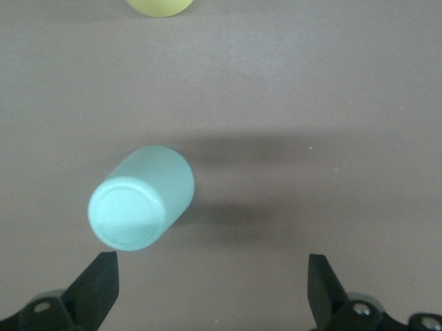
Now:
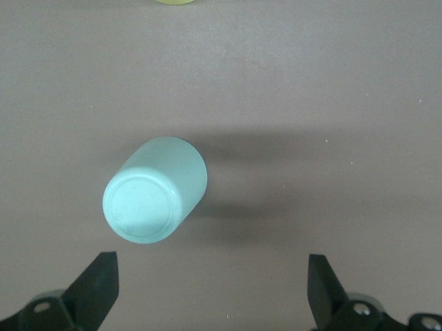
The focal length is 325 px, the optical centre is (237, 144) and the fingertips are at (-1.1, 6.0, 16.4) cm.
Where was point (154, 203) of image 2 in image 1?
[138, 211]
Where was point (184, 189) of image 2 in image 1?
[168, 197]
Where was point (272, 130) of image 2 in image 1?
[258, 137]
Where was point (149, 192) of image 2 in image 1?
[133, 201]
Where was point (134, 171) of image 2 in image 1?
[118, 181]
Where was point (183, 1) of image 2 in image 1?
[168, 13]
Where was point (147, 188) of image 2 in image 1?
[131, 197]
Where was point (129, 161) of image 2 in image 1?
[116, 170]
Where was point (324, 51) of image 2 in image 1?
[306, 60]
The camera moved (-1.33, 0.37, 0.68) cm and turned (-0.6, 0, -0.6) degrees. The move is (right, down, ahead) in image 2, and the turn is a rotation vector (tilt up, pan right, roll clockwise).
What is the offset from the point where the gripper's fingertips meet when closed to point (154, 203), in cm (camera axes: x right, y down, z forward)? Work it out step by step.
Match in image 1: (138, 211)
Lens distortion: small
Without the rotation = (138, 211) rotated by (0.6, 0, 0.6) degrees = (138, 206)
Disparity in x = 138 - 154 = -16 px
Pixels from centre = 138 - 237 = -99 px
Depth = (focal length × move right - pixels from centre × move ahead) / disparity = (325 × (-1.33) - (-99) × 0.68) / (-16) = (-432.25 - (-67.32)) / (-16) = -364.93 / (-16) = 22.8 cm
Right of the camera = (x - centre x) × depth / focal length = (154 - 237) × 22.8 / 325 = -5.8 cm
Down from the camera = (y - centre y) × depth / focal length = (203 - 144) × 22.8 / 325 = 4.1 cm
From the fingertips = (right, down, depth) - fingertips = (-5.8, 4.1, 22.8) - (-1.1, 6.0, 16.4) = (-4.7, -1.9, 6.4) cm
Between the fingers? no
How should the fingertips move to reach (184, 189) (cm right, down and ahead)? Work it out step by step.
Match in image 1: (168, 197)
Lens distortion: small
Without the rotation = (168, 197) rotated by (0.6, 0, 0.6) degrees = (168, 193)
Disparity in x = 168 - 184 = -16 px
Pixels from centre = 168 - 237 = -69 px
Depth = (focal length × move right - pixels from centre × move ahead) / disparity = (325 × (-1.33) - (-69) × 0.68) / (-16) = (-432.25 - (-46.92)) / (-16) = -385.33 / (-16) = 24.1 cm
Right of the camera = (x - centre x) × depth / focal length = (184 - 237) × 24.1 / 325 = -3.9 cm
Down from the camera = (y - centre y) × depth / focal length = (189 - 144) × 24.1 / 325 = 3.3 cm
From the fingertips = (right, down, depth) - fingertips = (-3.9, 3.3, 24.1) - (-1.1, 6.0, 16.4) = (-2.8, -2.7, 7.7) cm
Between the fingers? no
